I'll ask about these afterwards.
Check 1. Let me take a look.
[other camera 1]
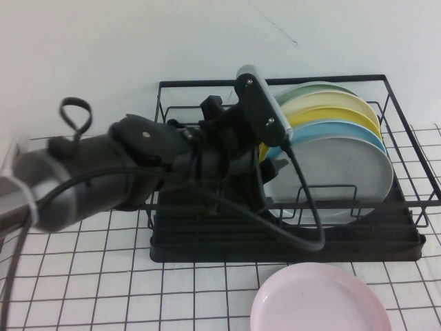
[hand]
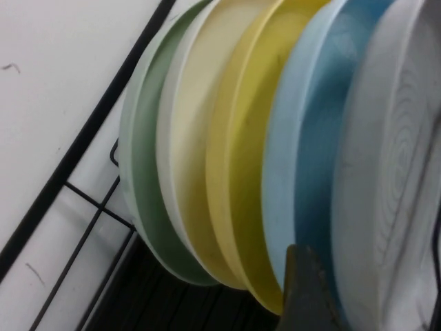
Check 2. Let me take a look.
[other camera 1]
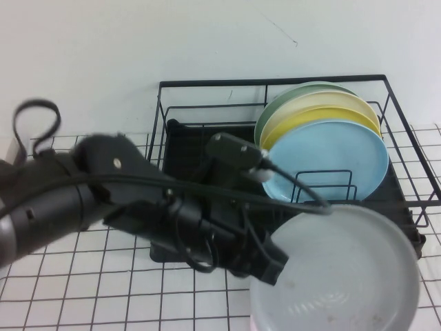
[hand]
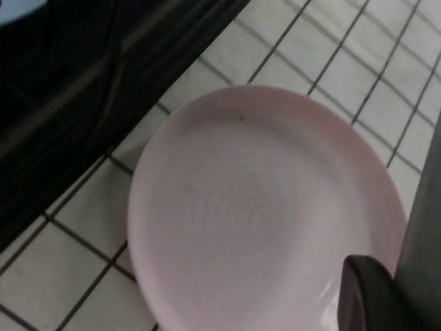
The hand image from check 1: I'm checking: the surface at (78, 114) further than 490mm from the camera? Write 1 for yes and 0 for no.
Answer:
0
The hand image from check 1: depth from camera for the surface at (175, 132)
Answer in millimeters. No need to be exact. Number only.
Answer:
185
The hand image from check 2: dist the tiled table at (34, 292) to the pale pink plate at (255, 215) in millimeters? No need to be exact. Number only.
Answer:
141
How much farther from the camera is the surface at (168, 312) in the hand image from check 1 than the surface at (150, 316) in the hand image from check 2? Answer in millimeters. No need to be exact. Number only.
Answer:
96
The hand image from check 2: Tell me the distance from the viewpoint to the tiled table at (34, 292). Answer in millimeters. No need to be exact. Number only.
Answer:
242
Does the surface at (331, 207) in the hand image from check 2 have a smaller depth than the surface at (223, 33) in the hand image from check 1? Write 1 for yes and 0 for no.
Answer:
0
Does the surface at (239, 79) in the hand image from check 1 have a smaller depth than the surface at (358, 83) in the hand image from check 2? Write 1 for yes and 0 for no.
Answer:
1
